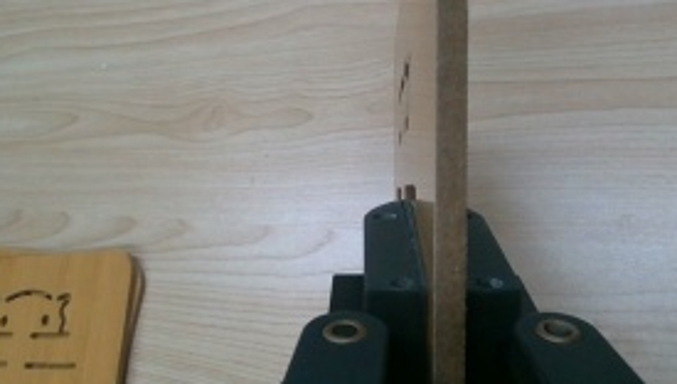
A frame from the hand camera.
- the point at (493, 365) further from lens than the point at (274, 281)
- No
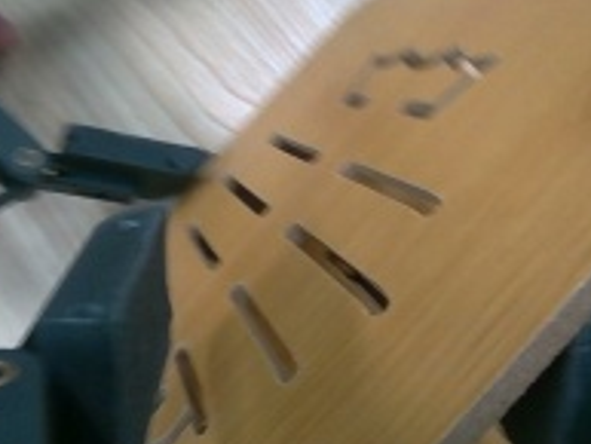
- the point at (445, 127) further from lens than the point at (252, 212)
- No
